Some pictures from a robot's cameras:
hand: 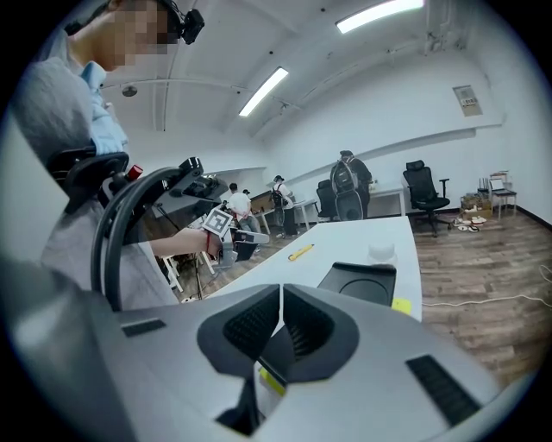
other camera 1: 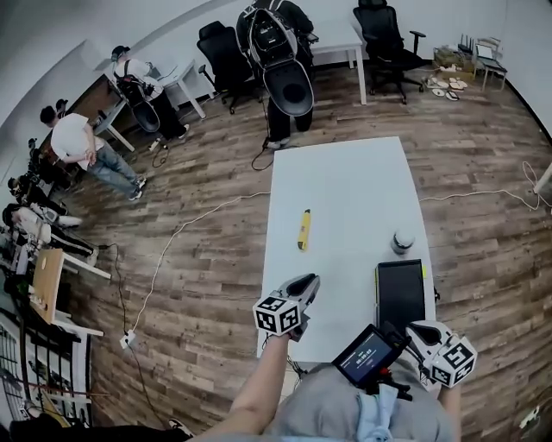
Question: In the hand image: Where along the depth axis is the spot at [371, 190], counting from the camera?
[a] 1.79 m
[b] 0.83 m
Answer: [a]

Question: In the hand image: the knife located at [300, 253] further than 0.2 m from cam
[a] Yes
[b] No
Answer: [a]

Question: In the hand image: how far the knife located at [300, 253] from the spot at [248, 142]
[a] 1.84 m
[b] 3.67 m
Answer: [b]

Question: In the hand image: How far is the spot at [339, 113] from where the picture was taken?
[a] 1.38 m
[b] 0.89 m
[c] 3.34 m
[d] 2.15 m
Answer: [d]

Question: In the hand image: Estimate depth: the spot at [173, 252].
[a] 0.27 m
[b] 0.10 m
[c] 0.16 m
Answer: [a]

